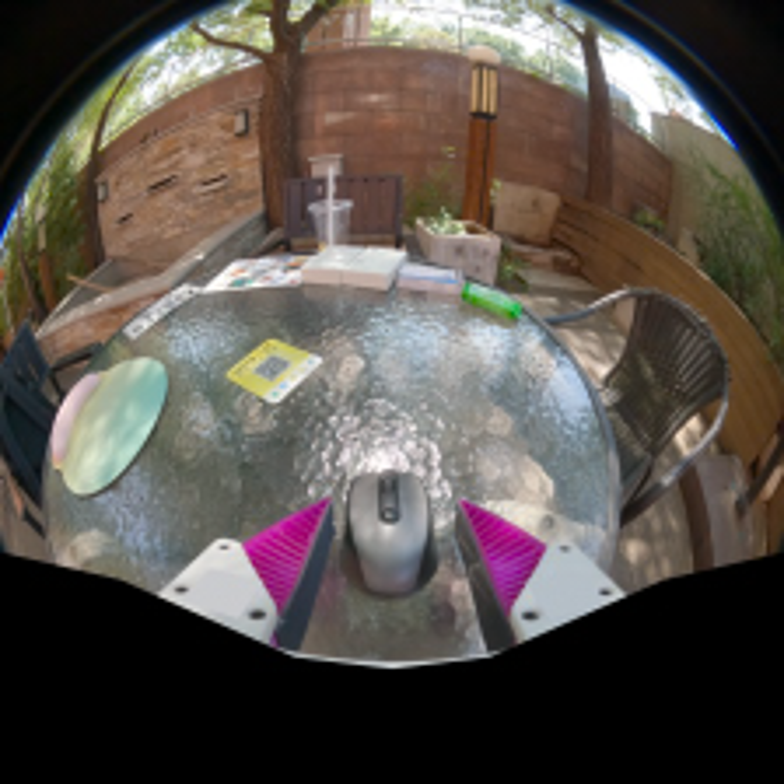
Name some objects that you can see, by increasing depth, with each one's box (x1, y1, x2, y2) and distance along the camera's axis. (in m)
gray computer mouse: [346, 472, 430, 595], 0.177 m
yellow card: [228, 340, 322, 402], 0.325 m
green plastic bottle: [462, 284, 522, 318], 0.425 m
white box: [301, 245, 406, 290], 0.476 m
clear plastic cup: [308, 200, 354, 248], 0.502 m
brown wooden bench: [284, 175, 402, 252], 1.035 m
white planter box: [416, 220, 500, 287], 1.592 m

